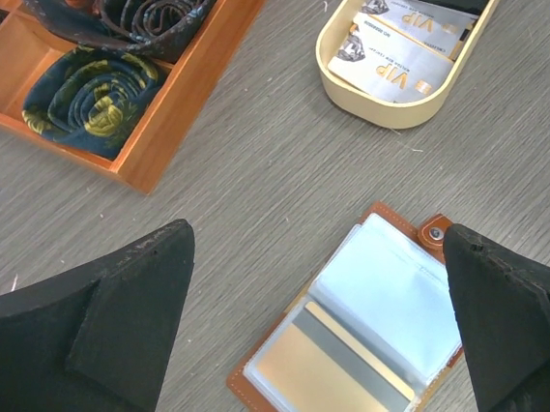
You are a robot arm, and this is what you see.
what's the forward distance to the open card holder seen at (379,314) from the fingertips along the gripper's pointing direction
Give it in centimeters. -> Approx. 2.4 centimeters
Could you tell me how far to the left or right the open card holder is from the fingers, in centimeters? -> Right 3.7 centimeters
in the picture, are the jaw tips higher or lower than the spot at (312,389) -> Higher
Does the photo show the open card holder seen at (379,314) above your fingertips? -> No
